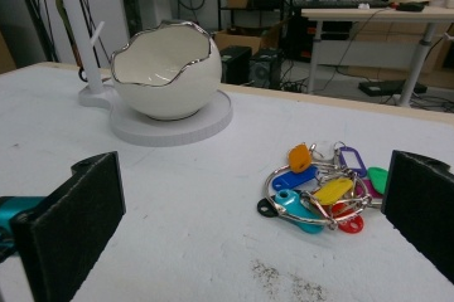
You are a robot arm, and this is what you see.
Seen from the camera, the yellow tag seen at (329, 194) lies at a depth of 22.3 centimeters.
The width across the white egg-shaped bowl works out to 12.5 centimeters.
